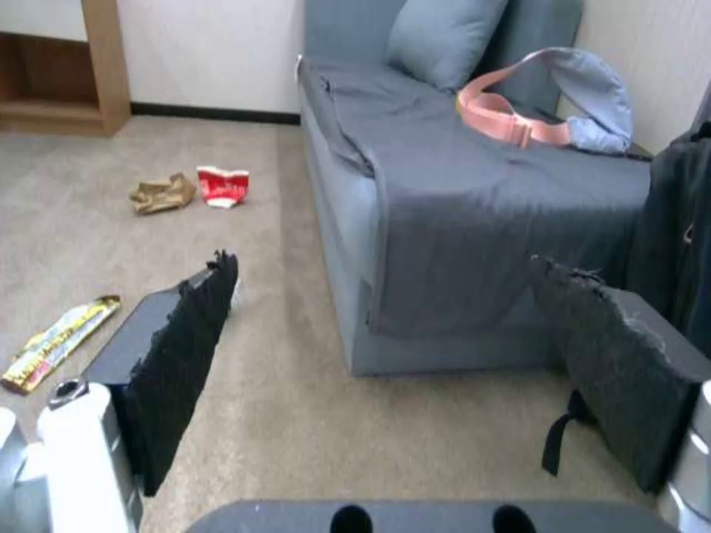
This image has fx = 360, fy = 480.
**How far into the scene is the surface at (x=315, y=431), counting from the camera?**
61.9 cm.

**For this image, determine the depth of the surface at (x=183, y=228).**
104.3 cm.

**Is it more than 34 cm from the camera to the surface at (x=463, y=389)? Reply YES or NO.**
YES.

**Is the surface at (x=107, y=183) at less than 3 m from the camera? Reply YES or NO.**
YES.

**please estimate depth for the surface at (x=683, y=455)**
7.6 cm.

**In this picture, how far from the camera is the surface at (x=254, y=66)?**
180.9 cm.

